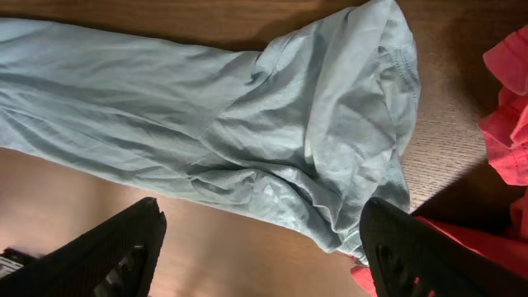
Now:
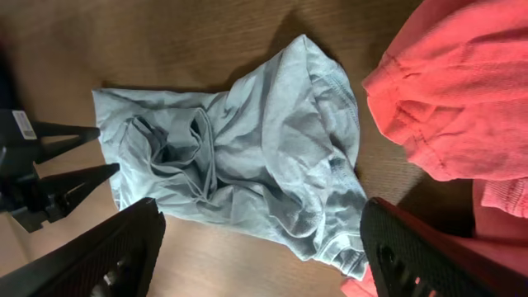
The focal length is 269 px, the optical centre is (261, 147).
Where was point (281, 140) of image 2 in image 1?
[333, 122]
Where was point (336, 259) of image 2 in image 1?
[357, 250]
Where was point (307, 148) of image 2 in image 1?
[368, 136]
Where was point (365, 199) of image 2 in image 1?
[406, 193]
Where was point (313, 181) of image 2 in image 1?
[367, 173]
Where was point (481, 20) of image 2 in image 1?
out of view
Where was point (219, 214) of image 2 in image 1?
[226, 197]
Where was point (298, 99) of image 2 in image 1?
[360, 74]
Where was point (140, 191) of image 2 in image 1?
[112, 161]
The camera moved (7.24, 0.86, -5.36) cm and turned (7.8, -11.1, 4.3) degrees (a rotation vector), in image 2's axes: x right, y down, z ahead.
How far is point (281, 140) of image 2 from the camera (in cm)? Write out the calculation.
In image 1: (333, 122)
Lens distortion: small
Corrected for the turn = (333, 122) rotated by (-7.8, 11.1, -4.3) degrees = (391, 151)
Shift in x = 391 − 281 = 110 px
Pixels from centre = 391 − 261 = 130 px
Depth = (focal length × move right − pixels from centre × move ahead) / shift = (269 × 7.24 − 130 × (-5.36)) / 110 = (1947.56 − (-696.8)) / 110 = 2644.36 / 110 = 24.0 cm
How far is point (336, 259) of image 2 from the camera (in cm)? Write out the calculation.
In image 1: (357, 250)
Lens distortion: small
Corrected for the turn = (357, 250) rotated by (-7.8, 11.1, -4.3) degrees = (441, 297)
Shift in x = 441 − 336 = 105 px
Pixels from centre = 441 − 261 = 180 px
Depth = (focal length × move right − pixels from centre × move ahead) / shift = (269 × 7.24 − 180 × (-5.36)) / 105 = (1947.56 − (-964.8)) / 105 = 2912.36 / 105 = 27.7 cm
